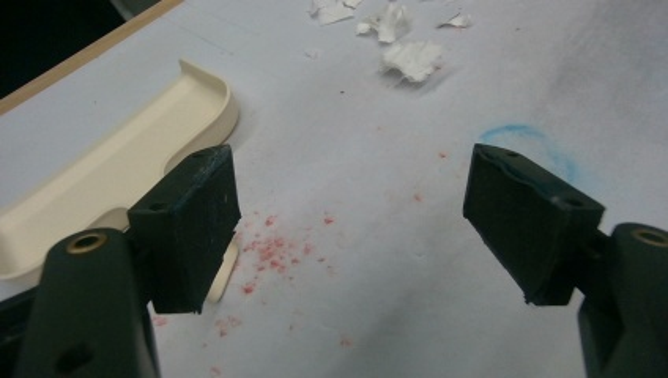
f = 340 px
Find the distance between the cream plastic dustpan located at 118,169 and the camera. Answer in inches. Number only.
9.3

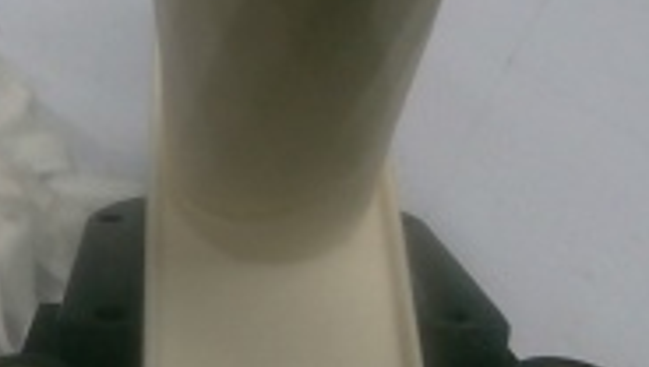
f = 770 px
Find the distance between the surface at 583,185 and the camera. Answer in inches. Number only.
8.8

